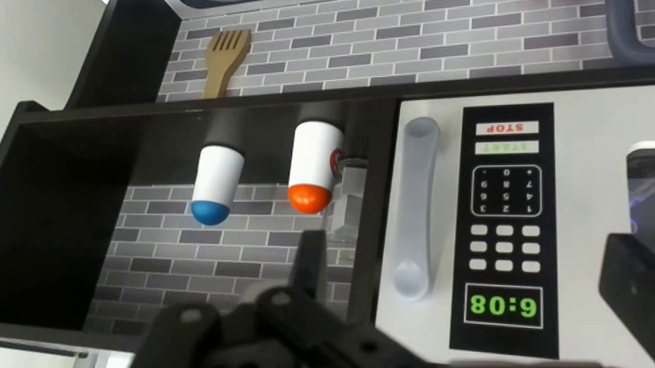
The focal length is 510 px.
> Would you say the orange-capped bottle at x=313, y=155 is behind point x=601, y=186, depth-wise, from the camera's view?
yep
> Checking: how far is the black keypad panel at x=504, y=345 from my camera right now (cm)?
22.6cm
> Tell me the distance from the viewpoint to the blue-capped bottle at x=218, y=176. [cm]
39.0cm
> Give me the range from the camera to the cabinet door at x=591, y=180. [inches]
9.4in
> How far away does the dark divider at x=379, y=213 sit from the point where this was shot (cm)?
27.2cm
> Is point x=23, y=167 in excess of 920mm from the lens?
nope
